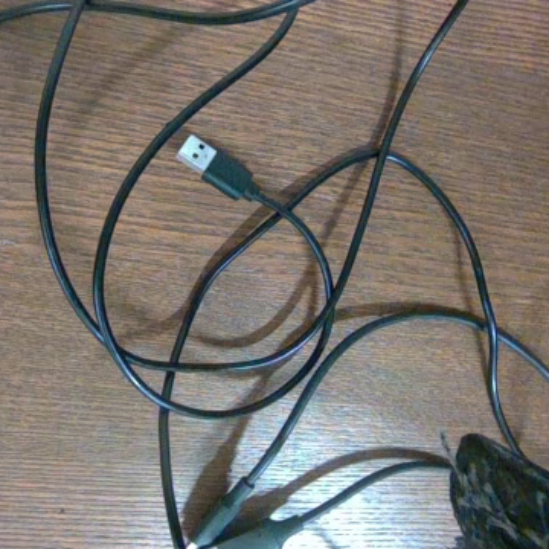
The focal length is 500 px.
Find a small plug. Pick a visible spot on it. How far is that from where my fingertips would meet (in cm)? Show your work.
Where the fingertips would meet: pixel (218, 454), depth ≈ 9.5 cm
Small plug: pixel (218, 168), depth ≈ 19.8 cm
Ahead = object depth - fingertip depth = 19.8 - 9.5 = 10.3 cm
Right of the fingertips ≈ 0.0 cm
Down from the fingertips ≈ -7.7 cm
Straight-line distance = sqrt(ahead^2 + right^2 + down^2) = sqrt(10.3^2 + 0.0^2 + (-7.7)^2) = 12.9 cm
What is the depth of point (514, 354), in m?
0.236
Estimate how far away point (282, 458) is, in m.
0.218
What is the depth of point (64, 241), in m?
0.197
